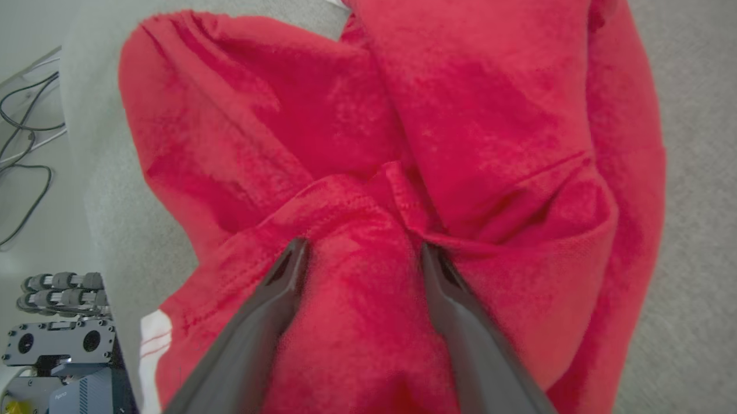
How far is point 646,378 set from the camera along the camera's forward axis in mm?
90

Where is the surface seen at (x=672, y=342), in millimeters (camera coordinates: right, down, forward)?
(102, 46, 91)

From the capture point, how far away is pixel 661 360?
9.0cm

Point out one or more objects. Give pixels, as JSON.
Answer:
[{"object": "garment", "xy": [402, 142]}]

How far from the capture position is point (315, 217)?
0.333ft

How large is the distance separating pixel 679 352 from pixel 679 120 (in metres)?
0.089

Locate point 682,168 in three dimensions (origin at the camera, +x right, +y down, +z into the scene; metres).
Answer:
(0.120, -0.015, 0.104)

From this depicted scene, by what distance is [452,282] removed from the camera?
0.081 m

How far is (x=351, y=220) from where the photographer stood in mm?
100

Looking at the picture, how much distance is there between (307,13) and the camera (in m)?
0.163

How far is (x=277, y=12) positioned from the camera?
0.167 meters

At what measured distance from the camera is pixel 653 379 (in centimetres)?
8.9
